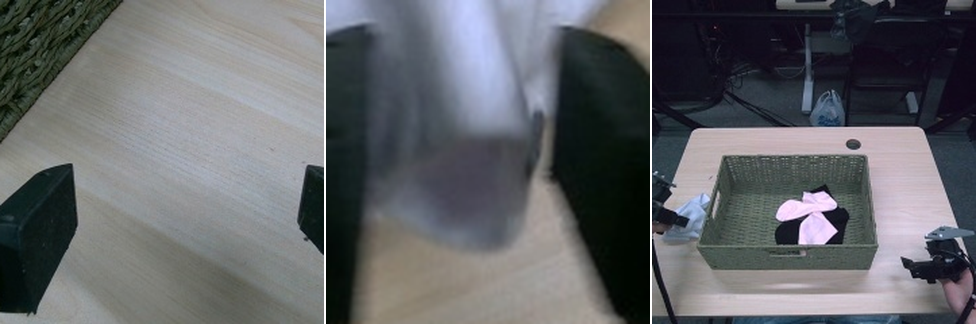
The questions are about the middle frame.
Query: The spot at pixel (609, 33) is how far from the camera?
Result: 18 centimeters
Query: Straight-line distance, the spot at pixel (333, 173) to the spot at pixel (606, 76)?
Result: 4 centimeters
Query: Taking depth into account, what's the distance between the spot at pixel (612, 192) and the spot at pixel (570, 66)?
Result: 2 centimeters
